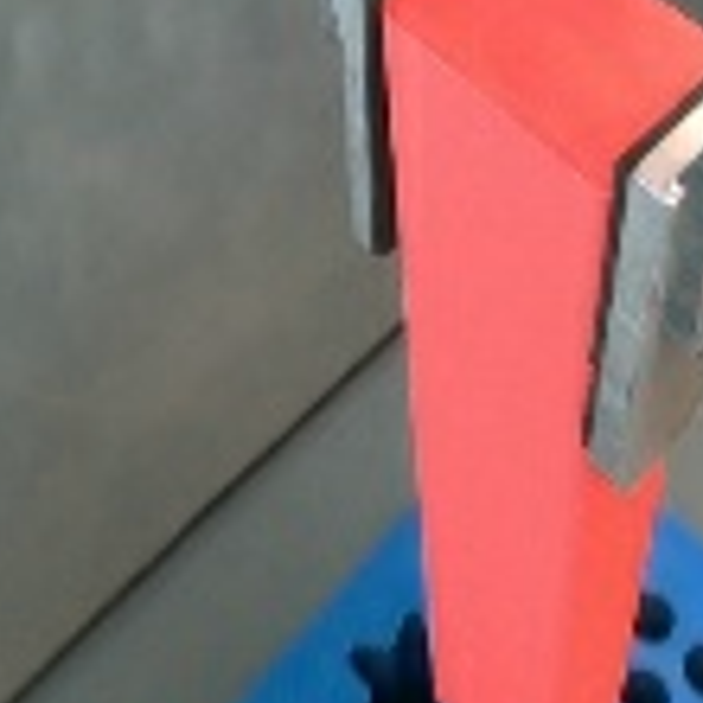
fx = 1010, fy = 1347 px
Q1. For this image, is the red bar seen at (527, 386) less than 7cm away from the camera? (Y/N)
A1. N.

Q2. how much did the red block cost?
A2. i can't tell the price of the block from a photo.

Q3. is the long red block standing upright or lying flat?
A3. it looks to be upright, with its top end nearest the camera.

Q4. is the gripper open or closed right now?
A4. it looks closed on the red block, with a finger on either side of it.

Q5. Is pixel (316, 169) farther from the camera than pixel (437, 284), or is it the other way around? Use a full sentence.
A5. Of the two, pixel (316, 169) and pixel (437, 284), the farther is pixel (316, 169).

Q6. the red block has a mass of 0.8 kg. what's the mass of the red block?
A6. 0.8 kg

